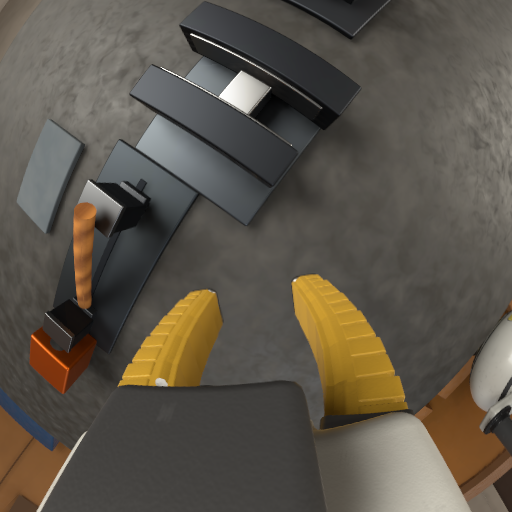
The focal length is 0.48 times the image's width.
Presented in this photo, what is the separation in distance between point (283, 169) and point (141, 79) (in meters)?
0.20

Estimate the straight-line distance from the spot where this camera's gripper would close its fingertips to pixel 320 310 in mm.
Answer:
62

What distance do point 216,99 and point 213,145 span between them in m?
0.05

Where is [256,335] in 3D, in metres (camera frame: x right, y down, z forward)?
(0.001, 0.128, 0.381)

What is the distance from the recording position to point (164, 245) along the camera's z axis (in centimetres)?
34.0

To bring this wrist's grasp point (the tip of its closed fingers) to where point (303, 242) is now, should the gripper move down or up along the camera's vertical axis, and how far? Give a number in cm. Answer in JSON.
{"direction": "up", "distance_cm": 5.1}

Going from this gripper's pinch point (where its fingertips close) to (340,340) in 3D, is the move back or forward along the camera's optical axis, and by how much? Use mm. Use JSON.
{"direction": "back", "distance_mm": 80}

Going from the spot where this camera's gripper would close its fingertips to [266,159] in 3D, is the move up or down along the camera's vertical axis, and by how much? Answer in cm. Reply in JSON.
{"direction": "up", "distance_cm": 12.8}

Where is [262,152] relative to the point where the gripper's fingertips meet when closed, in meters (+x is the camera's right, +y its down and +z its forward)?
(0.006, -0.135, 0.063)

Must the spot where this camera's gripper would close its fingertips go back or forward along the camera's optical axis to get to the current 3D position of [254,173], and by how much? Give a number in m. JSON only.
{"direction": "forward", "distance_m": 0.070}

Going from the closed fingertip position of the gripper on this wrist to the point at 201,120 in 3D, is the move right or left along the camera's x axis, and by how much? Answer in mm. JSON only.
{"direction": "left", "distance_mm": 56}

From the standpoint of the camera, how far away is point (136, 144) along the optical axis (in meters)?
0.29

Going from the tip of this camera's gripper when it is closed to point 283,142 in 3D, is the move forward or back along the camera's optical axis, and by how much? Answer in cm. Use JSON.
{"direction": "forward", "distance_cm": 6.0}

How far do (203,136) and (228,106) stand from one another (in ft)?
0.13

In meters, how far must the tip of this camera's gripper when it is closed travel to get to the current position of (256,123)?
0.17

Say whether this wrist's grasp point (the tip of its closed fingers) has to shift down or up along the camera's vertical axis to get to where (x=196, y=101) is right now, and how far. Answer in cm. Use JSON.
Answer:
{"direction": "up", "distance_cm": 19.3}

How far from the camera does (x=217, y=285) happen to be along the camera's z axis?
361mm

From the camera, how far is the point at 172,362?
91mm

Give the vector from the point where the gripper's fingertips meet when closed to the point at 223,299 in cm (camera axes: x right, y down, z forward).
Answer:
(-4.9, 3.3, 20.0)

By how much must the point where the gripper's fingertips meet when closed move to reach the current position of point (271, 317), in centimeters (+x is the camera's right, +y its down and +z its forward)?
(2.4, 6.3, 20.6)
